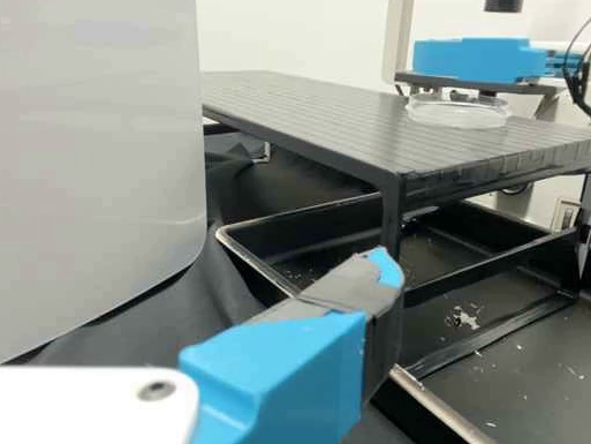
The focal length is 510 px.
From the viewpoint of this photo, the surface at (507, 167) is 13 inches away.
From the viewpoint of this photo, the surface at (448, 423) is 11 inches away.
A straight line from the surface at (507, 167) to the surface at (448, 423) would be 7 inches long.
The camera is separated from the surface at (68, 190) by 14 inches.
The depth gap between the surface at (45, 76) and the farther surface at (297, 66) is 38 inches.
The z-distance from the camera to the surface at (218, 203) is 26 inches.
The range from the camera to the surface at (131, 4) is 15 inches.
